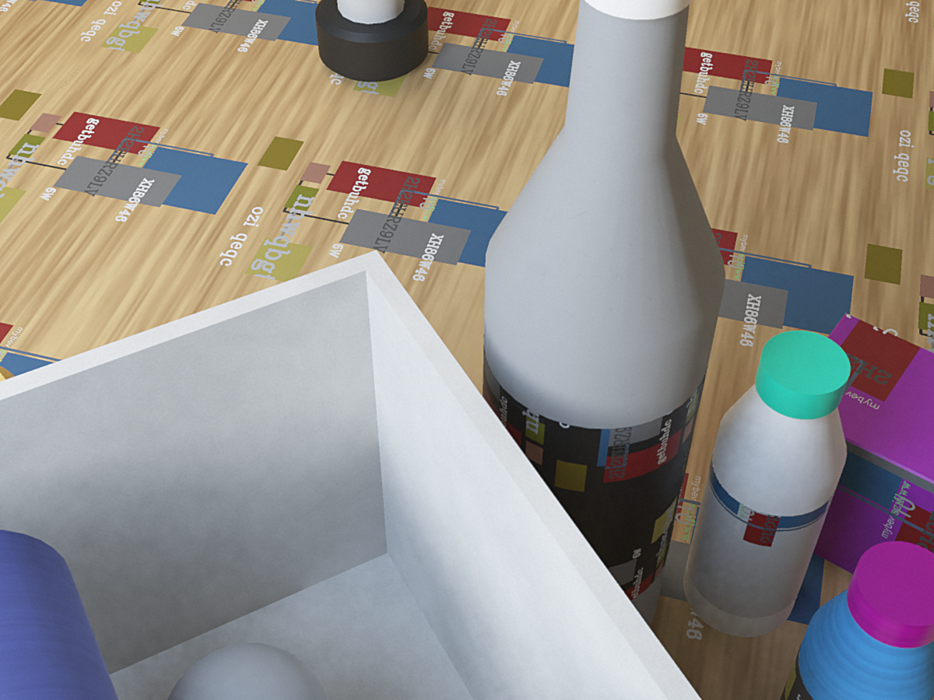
i need the depth for the bottle at (x=769, y=487)
A: 80.2 centimeters B: 44.5 centimeters C: 24.7 centimeters
B
Find the distance between pixel (x=50, y=474) and the camera.
A: 41.0 centimeters B: 25.9 centimeters
A
When you look at this photo, can you tell me which of the two, pixel (x=905, y=503) or pixel (x=802, y=381), is positioned farther away from the camera that took it?
A: pixel (x=905, y=503) B: pixel (x=802, y=381)
A
